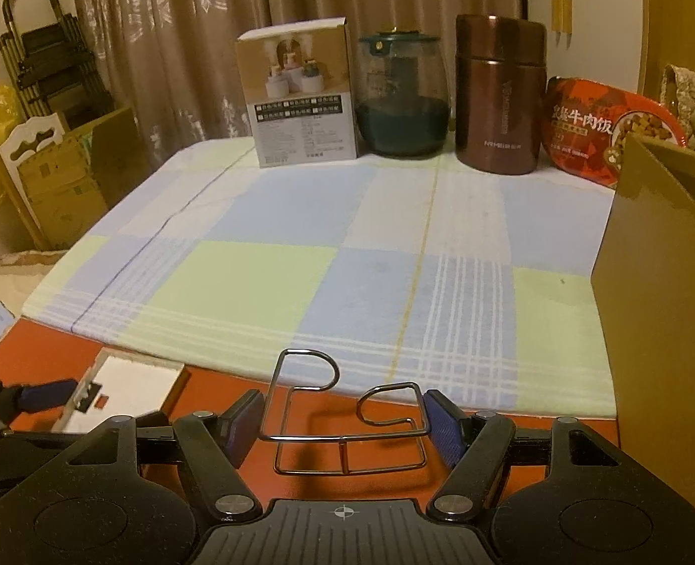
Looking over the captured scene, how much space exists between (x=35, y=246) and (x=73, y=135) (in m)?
0.466

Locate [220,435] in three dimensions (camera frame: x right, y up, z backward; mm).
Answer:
(-35, -42, -93)

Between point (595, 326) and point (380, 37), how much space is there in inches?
14.82

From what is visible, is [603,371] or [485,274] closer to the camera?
[603,371]

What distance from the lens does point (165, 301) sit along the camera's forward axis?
0.294m

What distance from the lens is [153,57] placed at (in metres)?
1.245

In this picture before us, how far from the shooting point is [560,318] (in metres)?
0.236

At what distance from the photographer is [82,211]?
91.8 cm

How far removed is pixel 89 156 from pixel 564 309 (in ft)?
3.658

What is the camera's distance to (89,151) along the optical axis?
81.4 centimetres

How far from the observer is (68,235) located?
3.215 ft

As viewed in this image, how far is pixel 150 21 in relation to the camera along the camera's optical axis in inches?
44.58

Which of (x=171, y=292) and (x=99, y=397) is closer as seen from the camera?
(x=99, y=397)

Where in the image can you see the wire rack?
(343,438)

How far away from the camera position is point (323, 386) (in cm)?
21.7

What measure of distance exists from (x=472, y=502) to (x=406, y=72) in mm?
444

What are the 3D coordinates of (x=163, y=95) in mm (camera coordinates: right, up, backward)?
(-806, 843, -1363)

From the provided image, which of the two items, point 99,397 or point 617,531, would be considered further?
point 99,397
